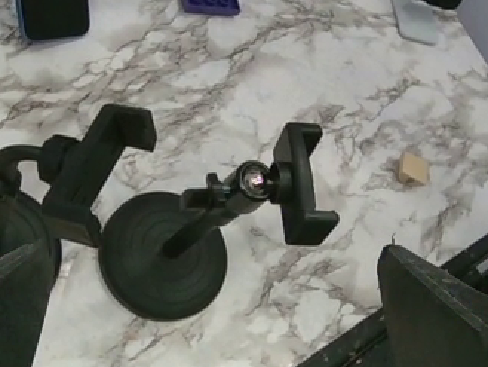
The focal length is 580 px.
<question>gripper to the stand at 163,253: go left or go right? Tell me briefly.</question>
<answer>The side of the gripper that the stand at 163,253 is on is the left.</answer>
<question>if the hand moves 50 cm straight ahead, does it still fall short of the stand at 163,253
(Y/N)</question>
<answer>N</answer>
